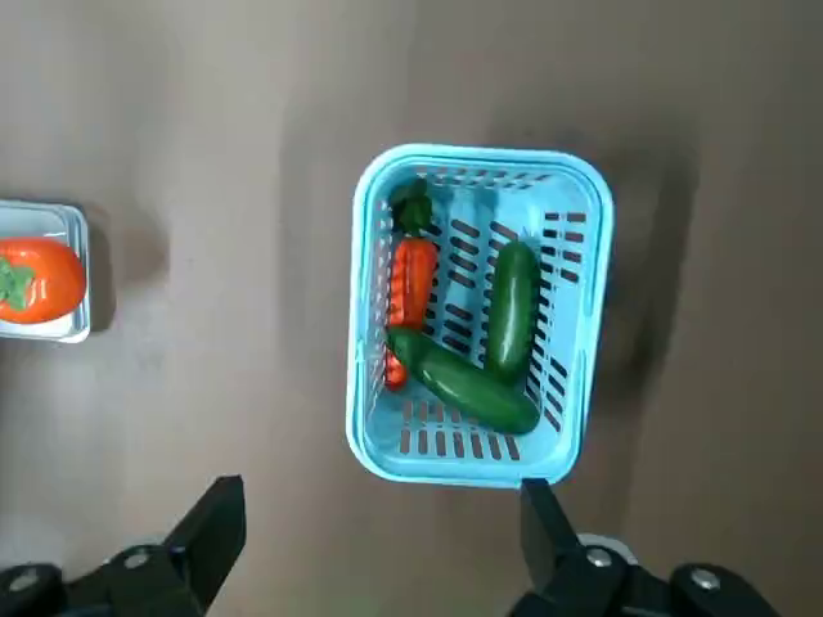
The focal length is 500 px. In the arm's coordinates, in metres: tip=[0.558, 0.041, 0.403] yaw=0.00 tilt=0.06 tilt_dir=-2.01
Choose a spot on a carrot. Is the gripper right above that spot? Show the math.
Carrot: at (416, 256)
Where the gripper would land: (414, 304)
Error right in the picture ~ 0.002 m
Error up in the picture ~ 0.049 m
Picture right, in the arm's axes = (cos(yaw), sin(yaw)) = (cos(0.00), sin(0.00)) = (1.000, 0.000)
Picture up, in the arm's axes = (-sin(yaw), cos(yaw)) = (0.000, 1.000)
Move = error right * picture right + error up * picture up = 0.002 * (1.000, 0.000) + 0.049 * (0.000, 1.000) = (0.002, 0.049) m
New position = tip + move = (0.558, 0.041) + (0.002, 0.049) = (0.560, 0.090) m
Length of the move = sqrt(0.002**2 + 0.049**2) = 0.049 m
Lined up (within 0.02 m)? 0.049 >= 0.02, so no
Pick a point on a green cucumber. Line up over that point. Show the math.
Green cucumber: at (464, 386)
Where the gripper would land: (414, 304)
Error right in the picture ~ 0.049 m
Error up in the picture ~ -0.073 m
Picture right, in the arm's axes = (cos(yaw), sin(yaw)) = (cos(0.00), sin(0.00)) = (1.000, 0.000)
Picture up, in the arm's axes = (-sin(yaw), cos(yaw)) = (0.000, 1.000)
Move = error right * picture right + error up * picture up = 0.049 * (1.000, 0.000) + (-0.073) * (0.000, 1.000) = (0.049, -0.073) m
New position = tip + move = (0.558, 0.041) + (0.049, -0.073) = (0.607, -0.032) m
Length of the move = sqrt(0.049**2 + (-0.073)**2) = 0.088 m
Already lined up (within 0.02 m)? 0.088 >= 0.02, so no
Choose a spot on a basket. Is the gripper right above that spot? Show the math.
Basket: at (544, 198)
Where the gripper would land: (414, 304)
Error right in the picture ~ 0.130 m
Error up in the picture ~ 0.106 m
Picture right, in the arm's axes = (cos(yaw), sin(yaw)) = (cos(0.00), sin(0.00)) = (1.000, 0.000)
Picture up, in the arm's axes = (-sin(yaw), cos(yaw)) = (0.000, 1.000)
Move = error right * picture right + error up * picture up = 0.130 * (1.000, 0.000) + 0.106 * (0.000, 1.000) = (0.130, 0.106) m
New position = tip + move = (0.558, 0.041) + (0.130, 0.106) = (0.688, 0.147) m
Length of the move = sqrt(0.130**2 + 0.106**2) = 0.168 m
Lined up (within 0.02 m)? 0.168 >= 0.02, so no
